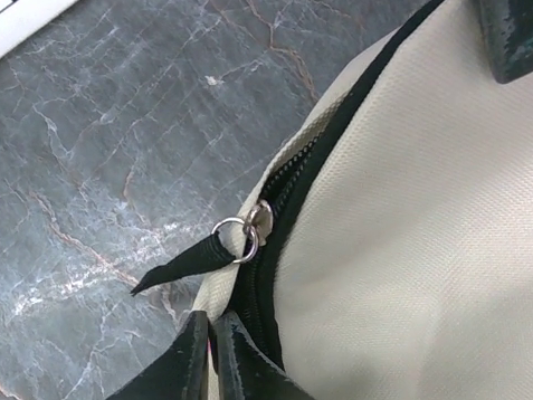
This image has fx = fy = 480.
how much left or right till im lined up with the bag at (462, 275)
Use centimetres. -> 7.6 cm right.
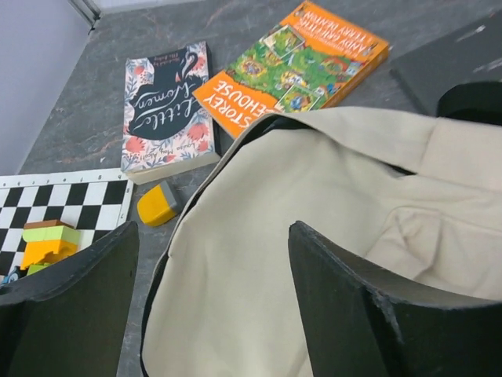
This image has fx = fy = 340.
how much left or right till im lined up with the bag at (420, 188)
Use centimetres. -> 17.4 cm right.
